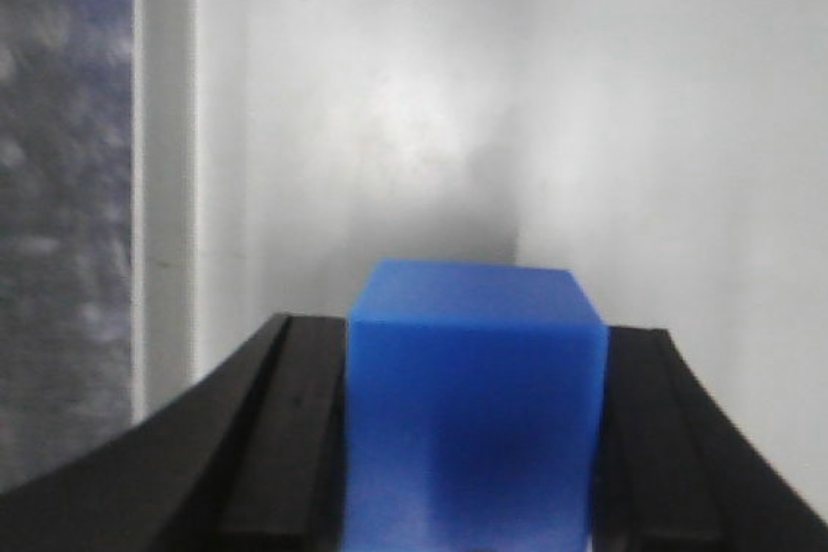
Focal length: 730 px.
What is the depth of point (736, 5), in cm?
18.8
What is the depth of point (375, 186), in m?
0.186
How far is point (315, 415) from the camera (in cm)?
9.1
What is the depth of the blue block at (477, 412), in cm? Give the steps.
Physical size ≈ 3.4 cm
Edge pixels: (348, 405), (598, 419)
Apparent size = √((598 - 348)² + (419 - 405)²) = 250 px
Distance = focal length · physical size / apparent size = 730 · 3.4 / 250 = 9.9 cm
